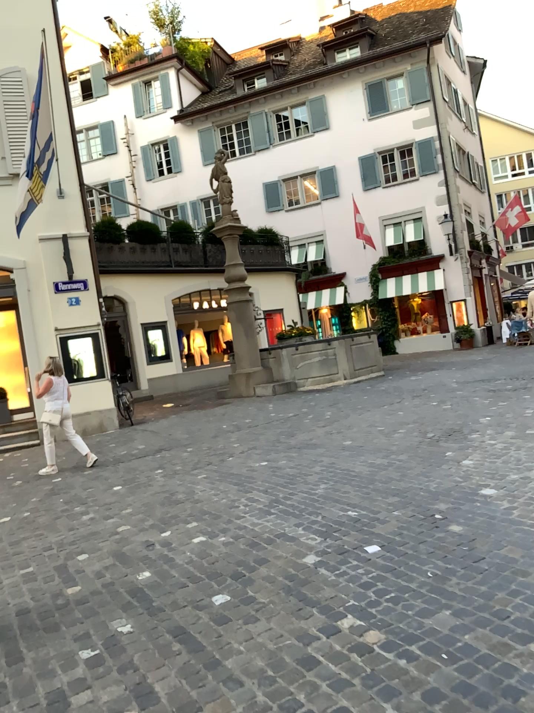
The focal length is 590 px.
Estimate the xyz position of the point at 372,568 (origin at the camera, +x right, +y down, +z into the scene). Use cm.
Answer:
(58, 119, 321)

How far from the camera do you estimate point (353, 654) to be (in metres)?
2.45

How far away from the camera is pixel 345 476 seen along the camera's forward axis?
4973mm

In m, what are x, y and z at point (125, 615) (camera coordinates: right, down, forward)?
(-0.73, 1.38, 3.06)

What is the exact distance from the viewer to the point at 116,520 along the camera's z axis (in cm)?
472

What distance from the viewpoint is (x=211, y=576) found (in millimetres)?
3398

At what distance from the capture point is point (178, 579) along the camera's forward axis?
11.2ft

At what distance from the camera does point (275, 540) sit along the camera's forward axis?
3.81m

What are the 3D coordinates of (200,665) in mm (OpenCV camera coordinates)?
(-279, 1348, 2521)

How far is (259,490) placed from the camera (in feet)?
16.2

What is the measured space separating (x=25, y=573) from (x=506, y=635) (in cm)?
294

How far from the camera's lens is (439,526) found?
3668mm

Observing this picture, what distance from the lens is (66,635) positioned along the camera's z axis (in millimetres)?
2949

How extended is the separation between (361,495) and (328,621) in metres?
1.76
